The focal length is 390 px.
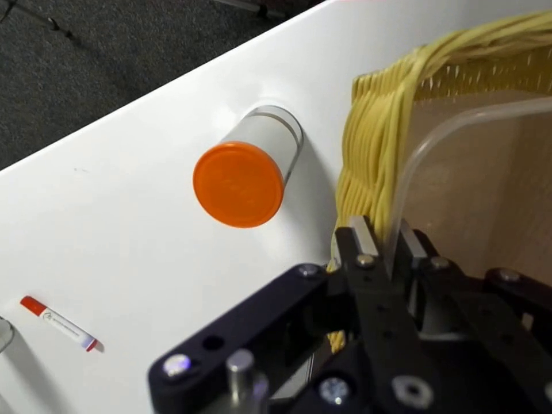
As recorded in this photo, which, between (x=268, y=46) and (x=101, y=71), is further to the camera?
(x=101, y=71)

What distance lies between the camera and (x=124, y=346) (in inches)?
26.23

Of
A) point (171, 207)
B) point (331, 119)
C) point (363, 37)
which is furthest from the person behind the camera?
point (171, 207)

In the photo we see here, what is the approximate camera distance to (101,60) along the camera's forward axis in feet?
4.62

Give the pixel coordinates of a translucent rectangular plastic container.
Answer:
[513,178]

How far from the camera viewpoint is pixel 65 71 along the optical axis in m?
1.46

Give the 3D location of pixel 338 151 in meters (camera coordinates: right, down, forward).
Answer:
(0.069, -0.061, 0.428)

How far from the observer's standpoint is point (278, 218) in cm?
48.5

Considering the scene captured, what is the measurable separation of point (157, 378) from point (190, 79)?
0.39m

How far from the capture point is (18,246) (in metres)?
0.60

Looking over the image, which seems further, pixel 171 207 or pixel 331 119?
pixel 171 207

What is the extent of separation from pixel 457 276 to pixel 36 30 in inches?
66.69

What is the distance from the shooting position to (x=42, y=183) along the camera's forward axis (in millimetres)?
538

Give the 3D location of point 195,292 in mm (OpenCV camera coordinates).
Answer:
(-115, 123, 572)

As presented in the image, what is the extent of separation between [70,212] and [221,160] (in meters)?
0.34

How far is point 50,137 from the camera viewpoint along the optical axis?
160.3cm

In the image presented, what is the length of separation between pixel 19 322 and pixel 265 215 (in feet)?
1.95

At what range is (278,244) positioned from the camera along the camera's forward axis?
1.648 ft
